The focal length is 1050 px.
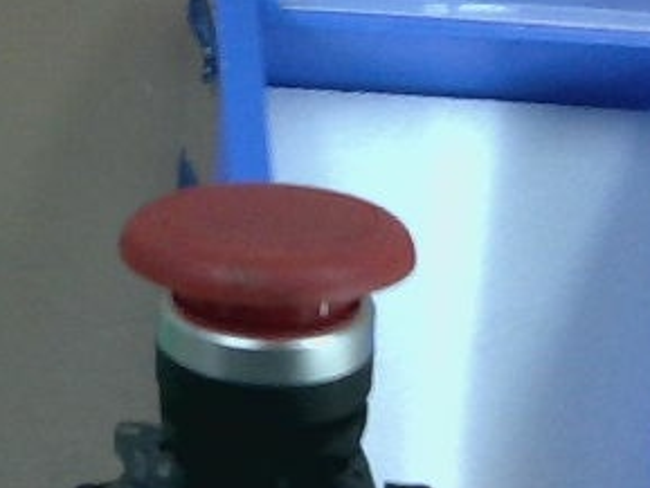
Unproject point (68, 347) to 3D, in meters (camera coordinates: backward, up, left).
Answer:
(-0.386, -0.039, 0.096)

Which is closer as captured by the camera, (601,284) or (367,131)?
(367,131)

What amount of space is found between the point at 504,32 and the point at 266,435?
0.747 feet

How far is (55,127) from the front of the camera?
37.4 cm

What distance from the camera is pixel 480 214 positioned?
382 mm

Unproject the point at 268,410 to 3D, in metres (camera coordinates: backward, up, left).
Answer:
(-0.143, -0.022, 0.008)

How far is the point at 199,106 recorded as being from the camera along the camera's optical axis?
1.267ft

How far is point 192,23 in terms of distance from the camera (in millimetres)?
381

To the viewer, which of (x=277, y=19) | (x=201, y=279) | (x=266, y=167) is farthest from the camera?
(x=277, y=19)

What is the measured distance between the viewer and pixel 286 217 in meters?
0.153

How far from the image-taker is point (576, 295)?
0.394 m

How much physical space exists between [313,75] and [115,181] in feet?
0.280

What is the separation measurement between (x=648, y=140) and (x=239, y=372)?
0.944 ft

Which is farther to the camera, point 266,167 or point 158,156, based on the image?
point 158,156

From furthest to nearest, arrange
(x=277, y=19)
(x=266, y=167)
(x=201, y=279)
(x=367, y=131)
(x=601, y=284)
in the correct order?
(x=601, y=284) > (x=367, y=131) > (x=277, y=19) > (x=266, y=167) > (x=201, y=279)

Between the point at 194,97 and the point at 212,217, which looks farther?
the point at 194,97

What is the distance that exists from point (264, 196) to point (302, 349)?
0.093 feet

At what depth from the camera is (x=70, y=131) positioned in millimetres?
376

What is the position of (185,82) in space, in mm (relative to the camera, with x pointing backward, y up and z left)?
(-384, 60, 51)

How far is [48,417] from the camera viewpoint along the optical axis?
1.274 ft

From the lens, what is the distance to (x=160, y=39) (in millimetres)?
379

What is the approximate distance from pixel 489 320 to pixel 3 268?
177mm

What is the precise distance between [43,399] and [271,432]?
10.40 inches
